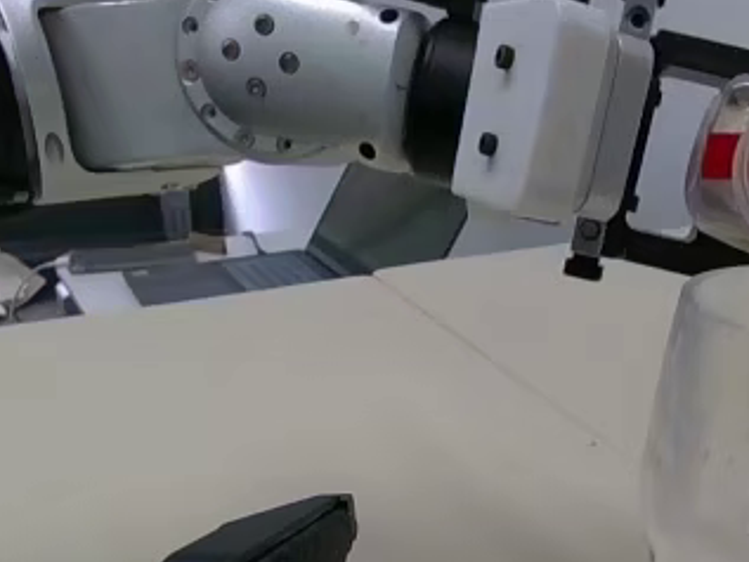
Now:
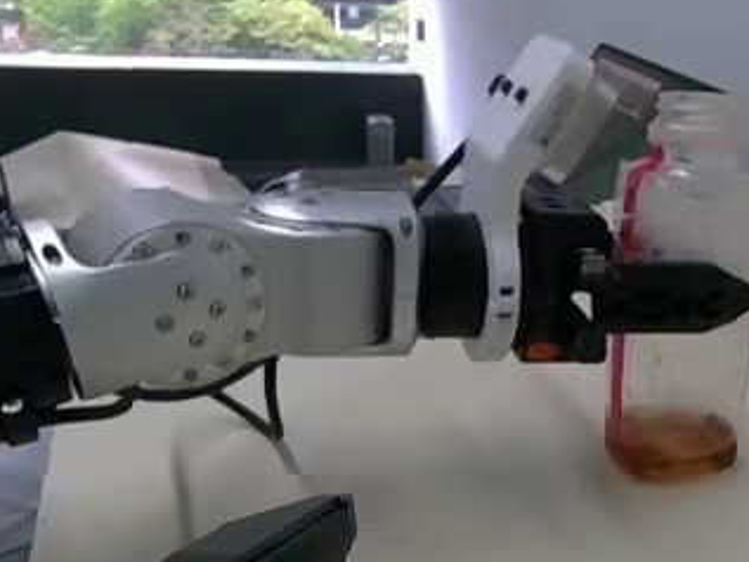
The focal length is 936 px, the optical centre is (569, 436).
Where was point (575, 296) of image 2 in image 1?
moved
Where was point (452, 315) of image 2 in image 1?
moved
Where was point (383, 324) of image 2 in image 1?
moved
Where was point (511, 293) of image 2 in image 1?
moved
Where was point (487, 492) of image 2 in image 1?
out of view
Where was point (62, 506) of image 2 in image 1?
out of view
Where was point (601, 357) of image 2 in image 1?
moved
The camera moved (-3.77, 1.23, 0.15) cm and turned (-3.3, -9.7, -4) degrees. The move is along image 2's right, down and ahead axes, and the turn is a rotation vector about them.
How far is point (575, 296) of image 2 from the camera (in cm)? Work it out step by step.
In image 1: it moved, so can't triangulate
Estimated depth ≈ 37.8 cm
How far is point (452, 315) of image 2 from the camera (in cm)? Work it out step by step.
In image 1: it moved, so can't triangulate
Estimated depth ≈ 36.4 cm
